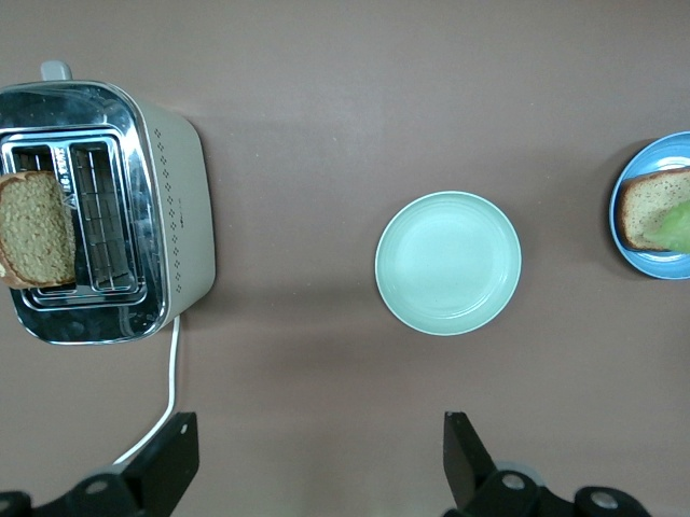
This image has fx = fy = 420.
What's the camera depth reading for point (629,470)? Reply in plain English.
Seen from the camera, point (629,470) lies at a depth of 64.2 centimetres.
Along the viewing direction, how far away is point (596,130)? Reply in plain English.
From the lens, point (596,130) is about 55.8 centimetres away.
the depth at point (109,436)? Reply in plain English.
The camera's distance to point (109,436) comes out to 62.1 centimetres.
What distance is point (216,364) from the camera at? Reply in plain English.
From the lens, point (216,364) is about 60.6 centimetres away.
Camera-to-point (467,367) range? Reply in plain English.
From where the picture was taken, point (467,367) is about 61.2 centimetres away.
